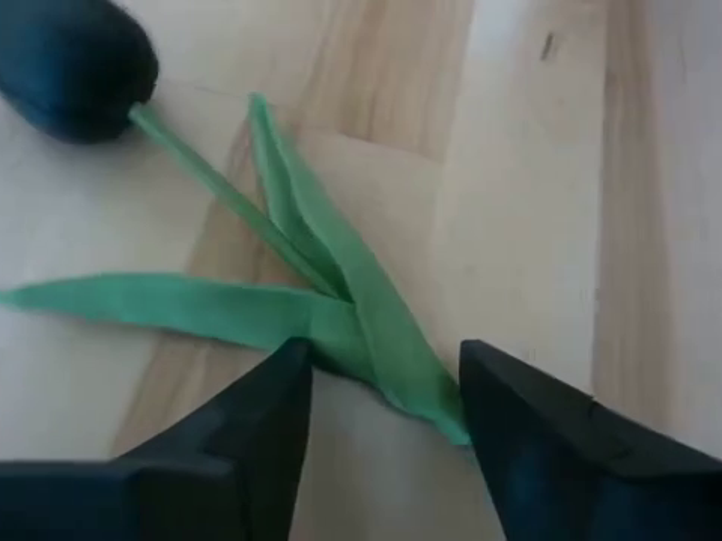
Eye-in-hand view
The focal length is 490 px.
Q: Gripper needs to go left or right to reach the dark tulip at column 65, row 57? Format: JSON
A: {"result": "left"}
